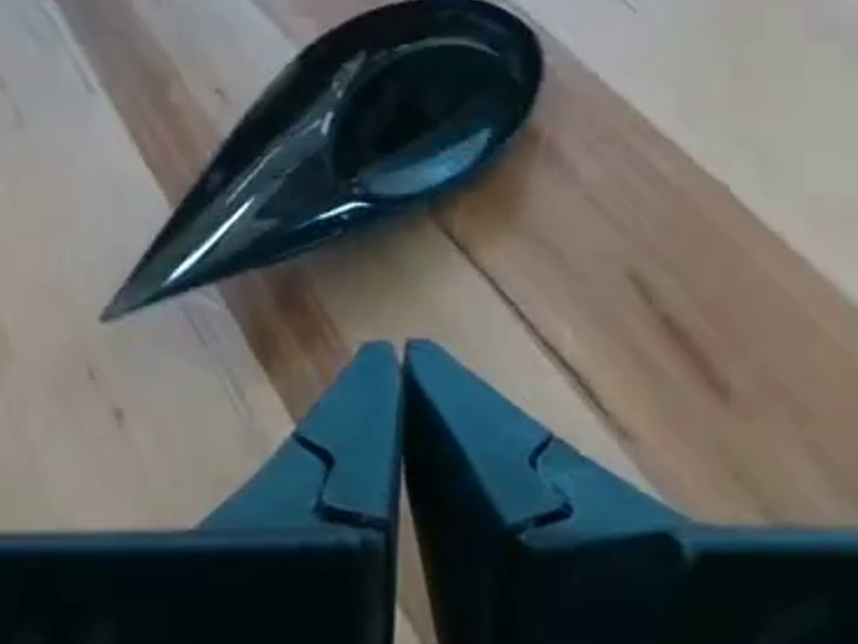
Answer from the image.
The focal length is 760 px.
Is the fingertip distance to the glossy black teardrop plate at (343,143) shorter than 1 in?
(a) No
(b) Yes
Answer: a
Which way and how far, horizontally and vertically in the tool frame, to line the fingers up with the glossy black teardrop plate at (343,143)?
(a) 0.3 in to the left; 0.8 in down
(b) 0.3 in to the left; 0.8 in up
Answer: b
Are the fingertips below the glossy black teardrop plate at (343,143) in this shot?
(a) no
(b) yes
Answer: b
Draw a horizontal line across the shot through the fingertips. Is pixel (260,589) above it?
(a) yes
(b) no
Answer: b
